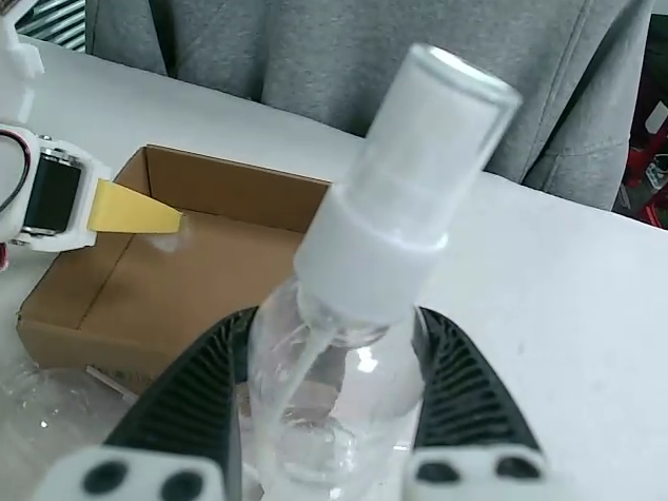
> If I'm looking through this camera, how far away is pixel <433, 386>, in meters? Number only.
0.102
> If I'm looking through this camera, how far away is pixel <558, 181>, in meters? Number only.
0.498
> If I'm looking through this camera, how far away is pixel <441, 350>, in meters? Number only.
0.113
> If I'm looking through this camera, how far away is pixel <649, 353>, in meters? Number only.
0.353
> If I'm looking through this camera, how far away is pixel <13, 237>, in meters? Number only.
0.195
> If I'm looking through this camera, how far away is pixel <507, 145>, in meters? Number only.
0.494
